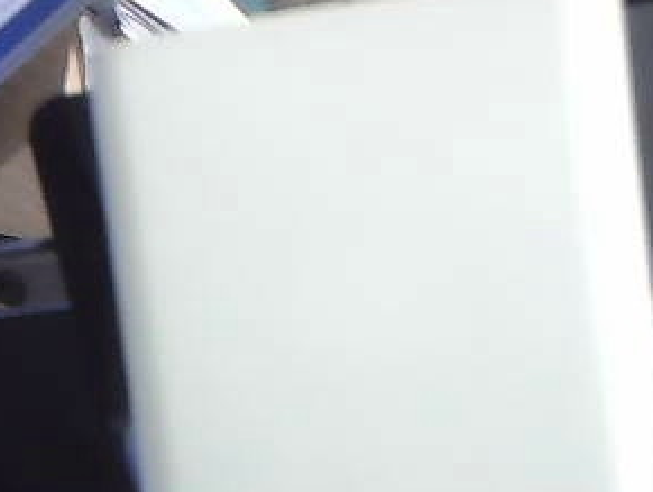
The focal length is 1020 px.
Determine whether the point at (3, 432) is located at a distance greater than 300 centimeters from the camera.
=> No.
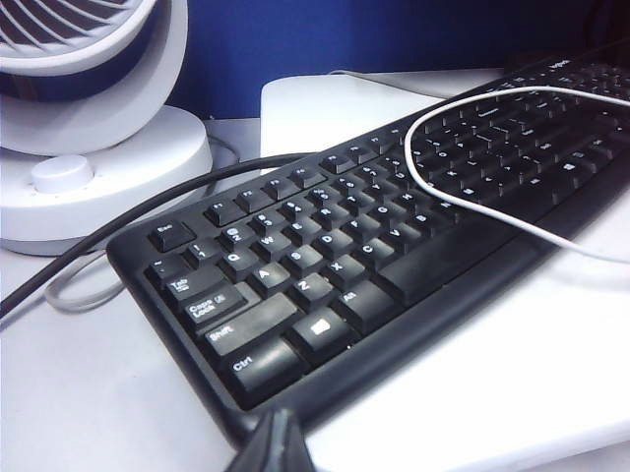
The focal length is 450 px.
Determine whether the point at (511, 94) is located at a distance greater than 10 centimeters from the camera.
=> Yes.
